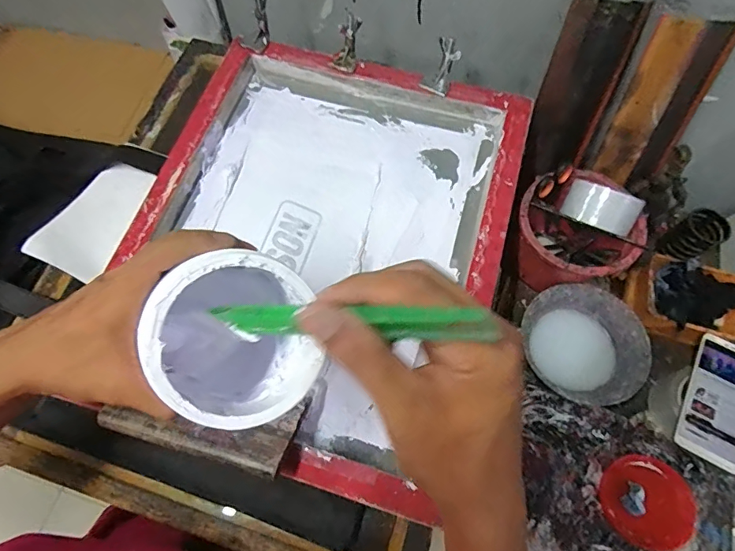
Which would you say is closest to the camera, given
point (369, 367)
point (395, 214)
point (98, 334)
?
point (369, 367)

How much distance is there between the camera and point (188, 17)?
2.433 feet

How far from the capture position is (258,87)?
2.047ft

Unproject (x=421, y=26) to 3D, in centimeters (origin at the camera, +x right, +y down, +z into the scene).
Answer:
(7.9, -36.9, 67.7)

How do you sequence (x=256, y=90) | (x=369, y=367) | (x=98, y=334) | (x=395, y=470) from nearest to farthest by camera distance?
(x=369, y=367) < (x=98, y=334) < (x=395, y=470) < (x=256, y=90)

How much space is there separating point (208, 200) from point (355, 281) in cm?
41.4

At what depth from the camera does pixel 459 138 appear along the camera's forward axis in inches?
23.39

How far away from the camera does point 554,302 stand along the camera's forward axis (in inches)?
24.54

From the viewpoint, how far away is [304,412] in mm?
416

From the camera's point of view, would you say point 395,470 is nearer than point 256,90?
Yes

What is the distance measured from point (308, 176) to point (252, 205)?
0.263ft

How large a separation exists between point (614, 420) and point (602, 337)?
0.11 m

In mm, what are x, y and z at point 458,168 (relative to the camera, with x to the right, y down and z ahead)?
(113, -134, 572)

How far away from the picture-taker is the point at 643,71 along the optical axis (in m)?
0.59

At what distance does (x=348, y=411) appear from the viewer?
453mm

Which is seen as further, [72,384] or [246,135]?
[246,135]

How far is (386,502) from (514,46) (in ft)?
2.06

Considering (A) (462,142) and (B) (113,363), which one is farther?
(A) (462,142)

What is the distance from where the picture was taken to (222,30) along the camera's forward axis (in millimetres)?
764

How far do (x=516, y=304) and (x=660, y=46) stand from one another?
365 millimetres

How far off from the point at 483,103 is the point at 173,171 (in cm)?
39.3

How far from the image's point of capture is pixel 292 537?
1.349ft

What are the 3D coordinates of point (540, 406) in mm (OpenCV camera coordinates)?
(231, 176, 608)
